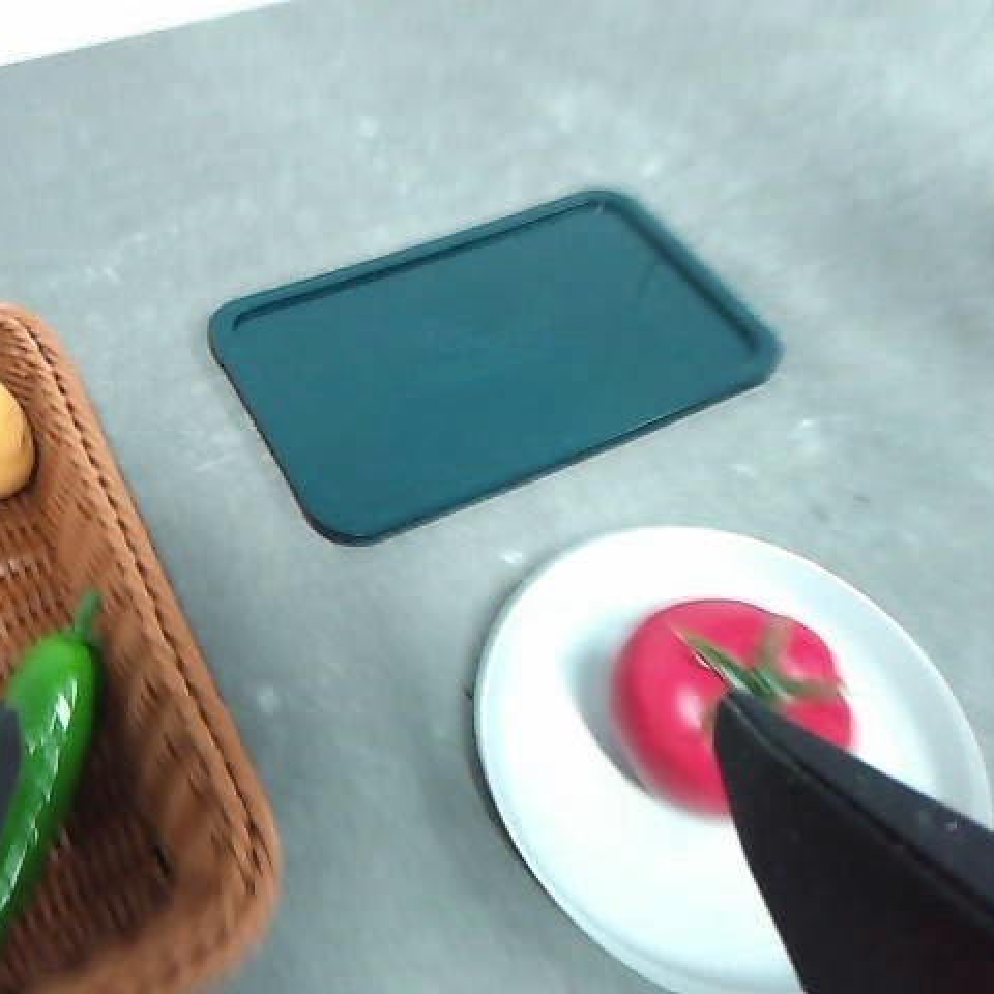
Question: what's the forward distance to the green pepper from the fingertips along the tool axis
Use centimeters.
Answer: 17.6

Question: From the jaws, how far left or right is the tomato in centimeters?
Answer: right: 11.7

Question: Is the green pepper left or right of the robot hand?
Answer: left

